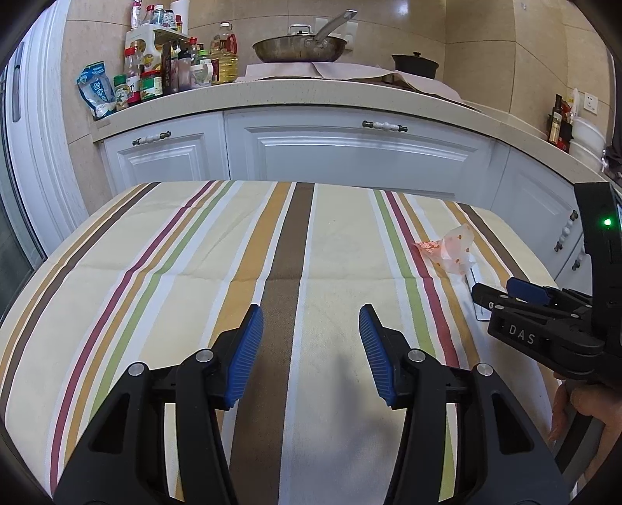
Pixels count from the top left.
The distance between the lens and the surface at x=287, y=267 is 224 millimetres.
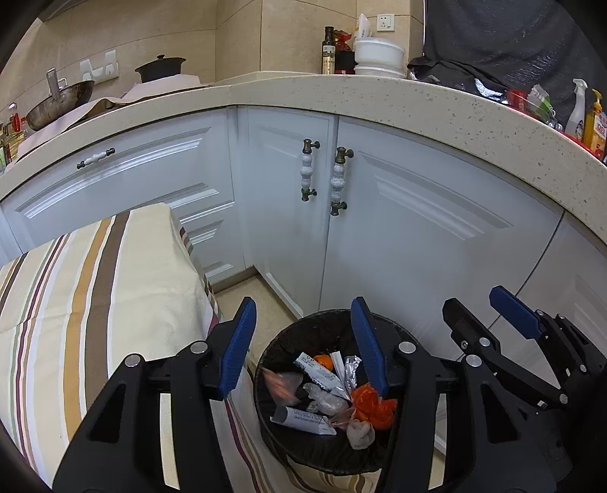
The distance between the lens and the surface at x=377, y=378 is 70 millimetres.
